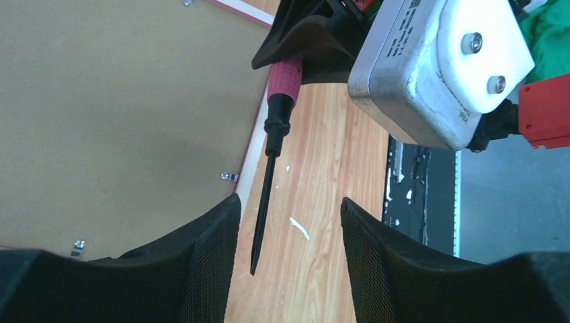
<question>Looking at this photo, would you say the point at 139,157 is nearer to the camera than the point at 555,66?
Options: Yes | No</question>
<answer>Yes</answer>
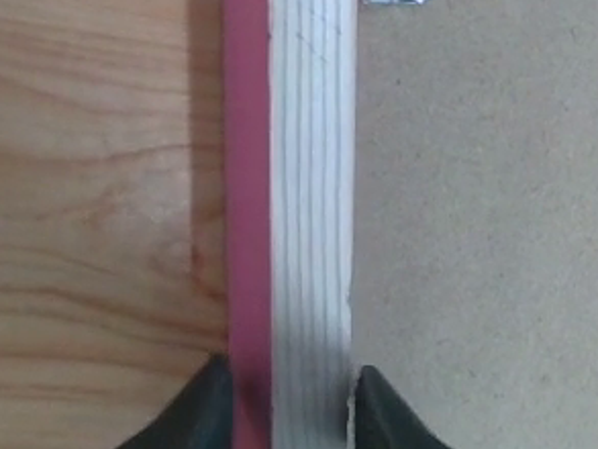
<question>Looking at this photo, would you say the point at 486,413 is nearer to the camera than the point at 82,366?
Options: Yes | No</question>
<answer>No</answer>
